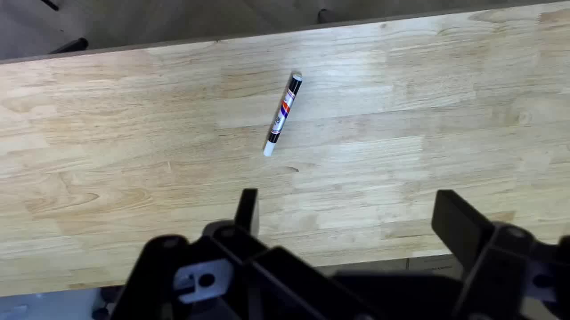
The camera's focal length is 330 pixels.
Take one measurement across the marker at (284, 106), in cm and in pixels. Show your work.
Actual size ≈ 14.9 cm
Endpoints: (265, 155), (299, 72)
Size in the image = sqrt((299 - 265)^2 + (155 - 72)^2) = 90 px
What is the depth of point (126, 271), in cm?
73.0
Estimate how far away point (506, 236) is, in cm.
11.2
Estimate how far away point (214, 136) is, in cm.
54.5
